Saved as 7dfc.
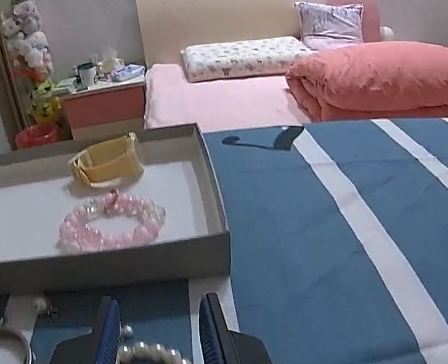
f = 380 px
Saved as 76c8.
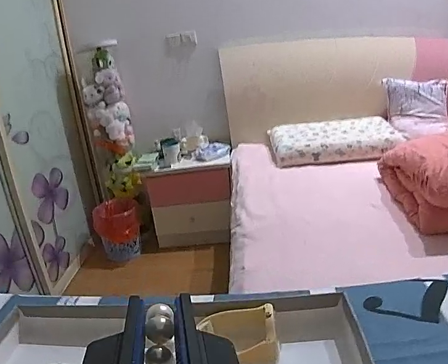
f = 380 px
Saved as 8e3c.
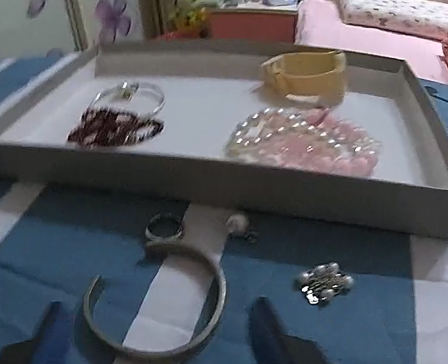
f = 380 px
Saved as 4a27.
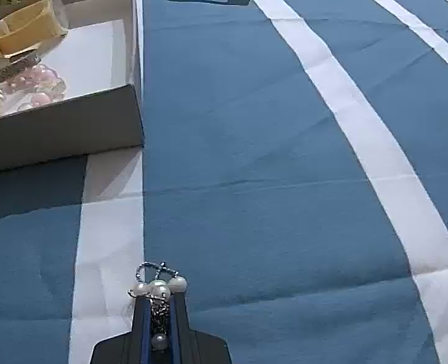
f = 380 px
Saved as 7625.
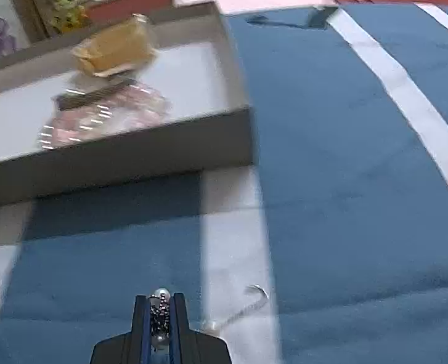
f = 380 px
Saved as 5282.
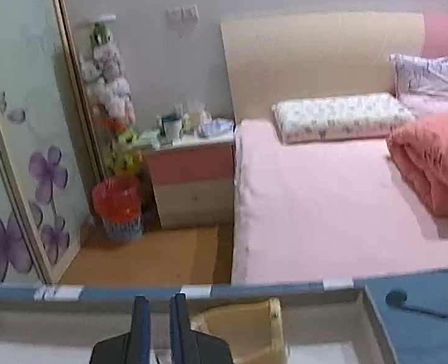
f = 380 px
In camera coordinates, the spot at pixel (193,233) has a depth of 2.0 m.
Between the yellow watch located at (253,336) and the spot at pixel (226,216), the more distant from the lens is the spot at pixel (226,216).
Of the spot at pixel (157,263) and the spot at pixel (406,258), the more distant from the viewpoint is the spot at pixel (157,263).
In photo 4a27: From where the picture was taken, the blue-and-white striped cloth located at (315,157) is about 0.2 m away.
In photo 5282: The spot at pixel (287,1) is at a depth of 1.9 m.
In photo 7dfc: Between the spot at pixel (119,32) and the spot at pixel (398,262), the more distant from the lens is the spot at pixel (119,32).
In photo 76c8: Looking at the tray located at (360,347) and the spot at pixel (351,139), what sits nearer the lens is the tray located at (360,347).
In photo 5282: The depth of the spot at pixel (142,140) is 2.0 m.
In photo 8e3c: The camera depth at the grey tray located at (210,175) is 0.2 m.
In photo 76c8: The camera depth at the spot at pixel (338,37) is 2.0 m.
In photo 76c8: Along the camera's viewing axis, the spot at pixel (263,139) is 2.1 m out.
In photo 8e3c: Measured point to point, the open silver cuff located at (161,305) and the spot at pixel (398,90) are 0.3 m apart.
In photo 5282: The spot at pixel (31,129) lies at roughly 1.6 m from the camera.
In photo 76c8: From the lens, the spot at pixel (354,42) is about 2.0 m away.
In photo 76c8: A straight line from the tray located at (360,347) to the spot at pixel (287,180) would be 1.3 m long.
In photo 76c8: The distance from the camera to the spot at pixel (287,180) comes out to 1.6 m.
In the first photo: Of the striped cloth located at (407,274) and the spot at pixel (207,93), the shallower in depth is the striped cloth located at (407,274).
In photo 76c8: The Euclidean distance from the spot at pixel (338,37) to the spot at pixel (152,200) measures 1.4 m.
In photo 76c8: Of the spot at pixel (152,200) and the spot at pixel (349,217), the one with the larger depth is the spot at pixel (152,200).
